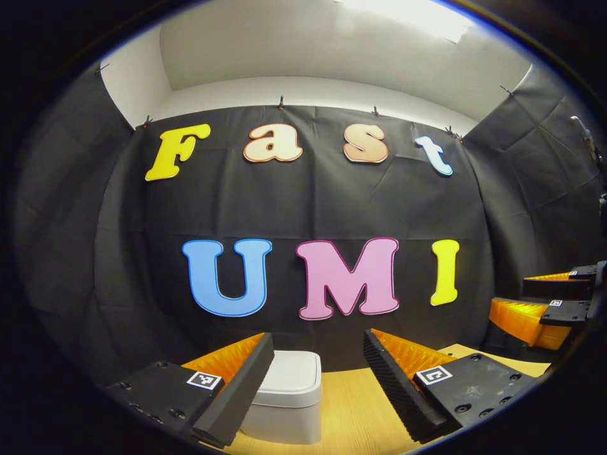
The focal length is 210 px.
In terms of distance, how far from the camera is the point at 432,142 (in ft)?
2.56

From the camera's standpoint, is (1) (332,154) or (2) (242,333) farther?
(1) (332,154)

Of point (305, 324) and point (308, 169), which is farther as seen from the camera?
point (308, 169)

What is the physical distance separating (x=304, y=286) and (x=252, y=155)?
58.5 centimetres

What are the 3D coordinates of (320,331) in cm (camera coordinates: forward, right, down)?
(61.3, 5.6, 40.9)

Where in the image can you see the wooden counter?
(353,411)

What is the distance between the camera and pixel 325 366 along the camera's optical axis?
59.3cm

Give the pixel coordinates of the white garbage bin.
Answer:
(287, 395)

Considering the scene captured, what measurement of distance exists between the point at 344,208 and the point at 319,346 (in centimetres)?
56.9

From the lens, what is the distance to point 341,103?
0.89 meters

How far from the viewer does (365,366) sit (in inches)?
23.10

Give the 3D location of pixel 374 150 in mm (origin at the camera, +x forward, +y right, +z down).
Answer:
(749, 288, -367)

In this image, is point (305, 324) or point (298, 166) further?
point (298, 166)

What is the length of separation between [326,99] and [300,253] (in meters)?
0.94

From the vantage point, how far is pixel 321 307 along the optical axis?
624mm

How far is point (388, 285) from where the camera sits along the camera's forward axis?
628mm

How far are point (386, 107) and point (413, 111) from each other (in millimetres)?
214

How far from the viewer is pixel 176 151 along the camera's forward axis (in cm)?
73.1

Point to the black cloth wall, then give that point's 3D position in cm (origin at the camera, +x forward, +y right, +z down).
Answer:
(315, 202), at (68.5, 4.2, -9.7)

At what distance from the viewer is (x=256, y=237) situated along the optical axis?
66.8 cm
